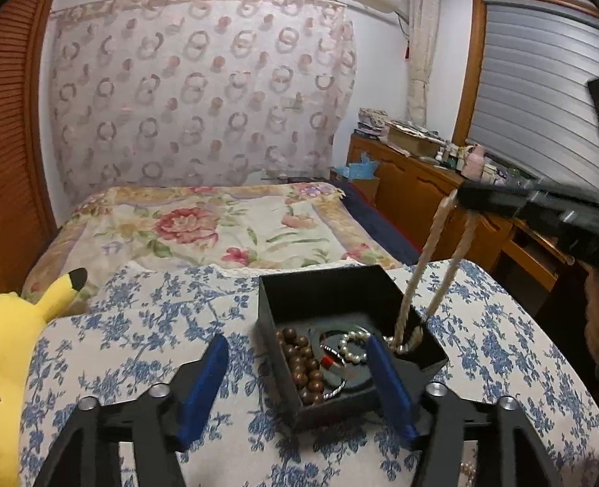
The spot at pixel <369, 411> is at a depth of 0.183 meters.
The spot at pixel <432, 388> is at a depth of 0.067 meters.
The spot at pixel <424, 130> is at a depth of 1.611 meters.
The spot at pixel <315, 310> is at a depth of 0.264 meters.
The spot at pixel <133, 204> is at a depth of 0.999 meters.
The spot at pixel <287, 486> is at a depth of 0.125 meters.
